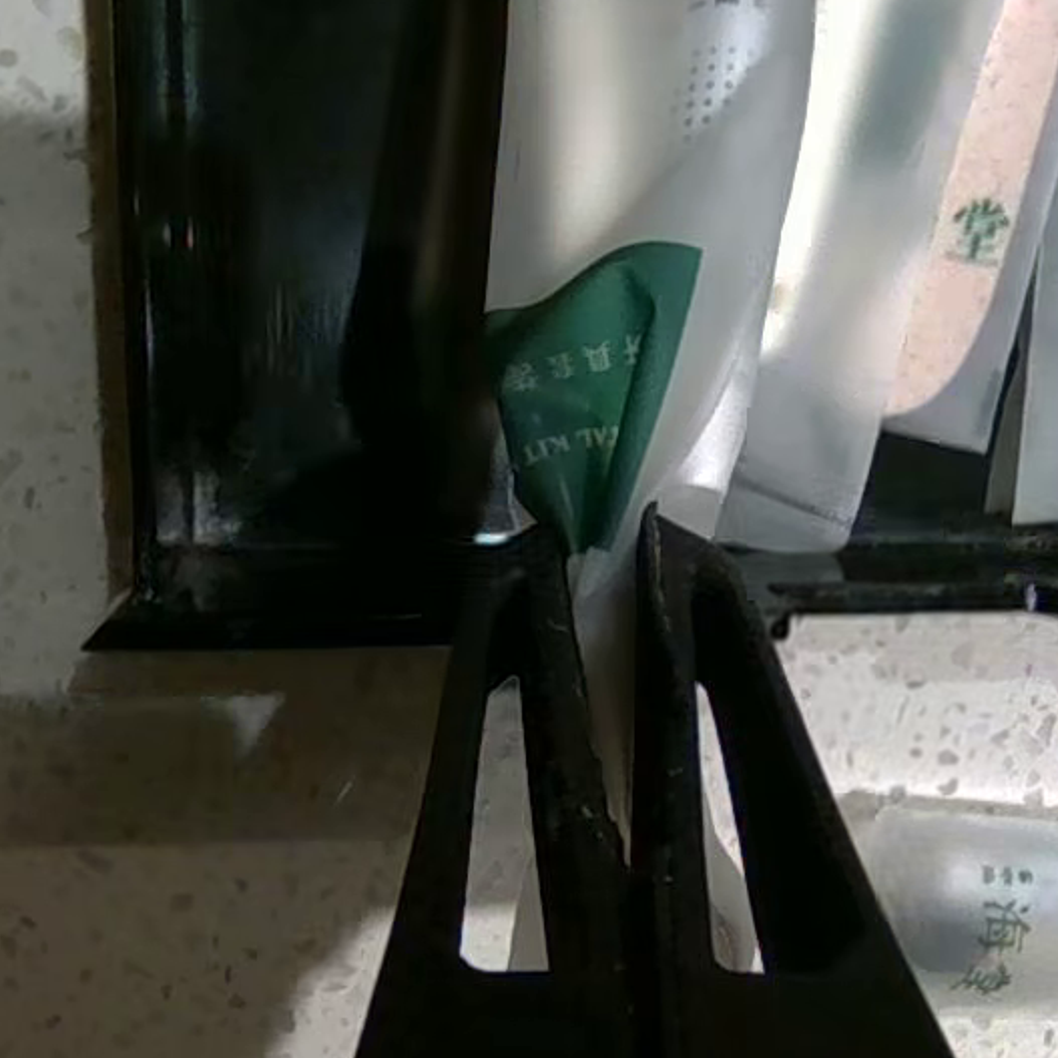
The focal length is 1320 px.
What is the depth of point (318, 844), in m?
0.212
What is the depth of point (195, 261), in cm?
18.4
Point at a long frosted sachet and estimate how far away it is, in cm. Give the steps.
Pixel: (613, 354)
Edge pixels: (484, 338), (755, 358)
Apparent size = √((755 - 484)² + (358 - 338)²) = 272 px
Physical size ≈ 3.1 cm
Distance = focal length × physical size / apparent size = 1320 × 3.1 / 272 = 15.0 cm
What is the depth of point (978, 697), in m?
0.222
